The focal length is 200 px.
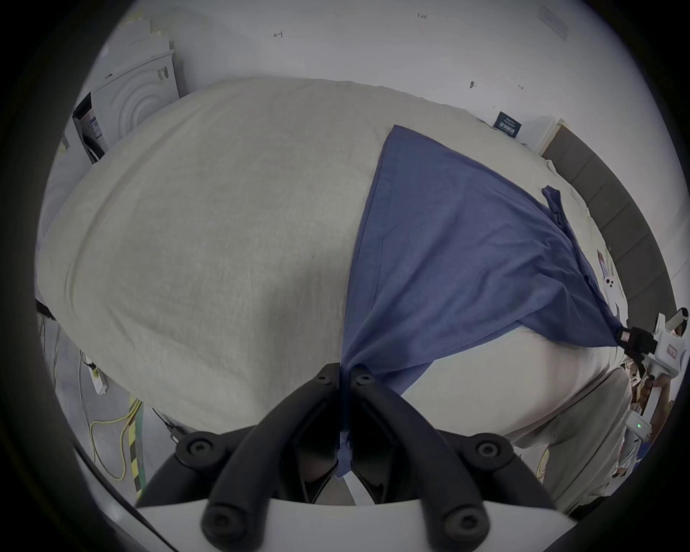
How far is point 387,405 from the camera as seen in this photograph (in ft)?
0.22

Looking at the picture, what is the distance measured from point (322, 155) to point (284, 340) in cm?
25.1

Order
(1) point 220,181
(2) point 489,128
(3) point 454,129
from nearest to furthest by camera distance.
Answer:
(1) point 220,181
(3) point 454,129
(2) point 489,128

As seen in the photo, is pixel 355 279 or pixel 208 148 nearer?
pixel 355 279

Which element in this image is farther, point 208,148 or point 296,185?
point 208,148

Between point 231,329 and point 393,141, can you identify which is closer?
point 231,329

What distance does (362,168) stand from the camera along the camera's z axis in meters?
0.25

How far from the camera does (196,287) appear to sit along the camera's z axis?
0.501ft

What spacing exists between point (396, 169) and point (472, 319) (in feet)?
0.73

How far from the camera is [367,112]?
37.2 centimetres

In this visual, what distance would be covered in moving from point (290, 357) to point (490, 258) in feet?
0.81

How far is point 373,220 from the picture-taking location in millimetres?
210

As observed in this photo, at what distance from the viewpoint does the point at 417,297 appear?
0.17 meters

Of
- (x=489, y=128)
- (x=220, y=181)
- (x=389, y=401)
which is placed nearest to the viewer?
(x=389, y=401)

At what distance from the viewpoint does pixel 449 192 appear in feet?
0.84

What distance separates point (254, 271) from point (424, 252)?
165 millimetres

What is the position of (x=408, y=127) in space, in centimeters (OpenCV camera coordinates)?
(14.0, -33.0, 35.9)

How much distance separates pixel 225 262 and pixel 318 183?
14.0 cm

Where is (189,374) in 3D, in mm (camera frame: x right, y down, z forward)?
(-126, 79, 120)

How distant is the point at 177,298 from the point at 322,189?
0.19 m

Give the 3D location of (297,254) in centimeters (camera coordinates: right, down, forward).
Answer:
(-4.4, -2.0, 18.1)

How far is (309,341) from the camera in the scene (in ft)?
0.49

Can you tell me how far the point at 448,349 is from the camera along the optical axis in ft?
0.53
